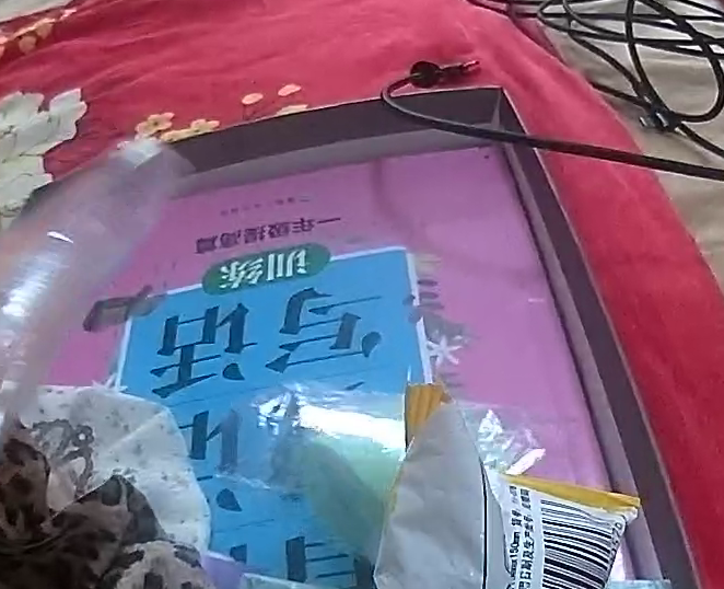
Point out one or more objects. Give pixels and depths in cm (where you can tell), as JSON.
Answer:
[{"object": "coiled black cable", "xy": [640, 4]}, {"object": "white-and-yellow packet", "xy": [476, 519], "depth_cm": 9.4}, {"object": "floral white cloth", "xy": [115, 431], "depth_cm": 20.7}, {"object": "pink book", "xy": [366, 223], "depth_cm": 27.7}]

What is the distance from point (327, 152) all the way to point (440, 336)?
4.61 inches

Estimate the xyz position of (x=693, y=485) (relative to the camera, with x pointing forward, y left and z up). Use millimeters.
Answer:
(167, -93, -50)

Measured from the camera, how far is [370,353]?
22.9 cm

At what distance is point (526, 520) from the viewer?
9.7cm

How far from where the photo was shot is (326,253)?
268mm

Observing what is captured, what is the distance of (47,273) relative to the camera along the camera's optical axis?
0.106m

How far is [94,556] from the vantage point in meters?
0.122

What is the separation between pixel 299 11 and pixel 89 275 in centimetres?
42.6

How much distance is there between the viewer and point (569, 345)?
21.8 centimetres

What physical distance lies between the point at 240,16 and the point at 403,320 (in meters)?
0.364

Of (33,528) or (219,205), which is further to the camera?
(219,205)

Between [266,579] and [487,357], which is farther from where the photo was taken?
[487,357]

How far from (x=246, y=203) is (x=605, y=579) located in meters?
0.237

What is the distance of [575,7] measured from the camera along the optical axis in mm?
438

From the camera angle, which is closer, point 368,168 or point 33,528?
point 33,528

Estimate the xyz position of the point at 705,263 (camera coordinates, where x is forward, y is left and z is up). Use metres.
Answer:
(0.222, -0.121, 0.017)

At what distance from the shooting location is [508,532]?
0.308 feet
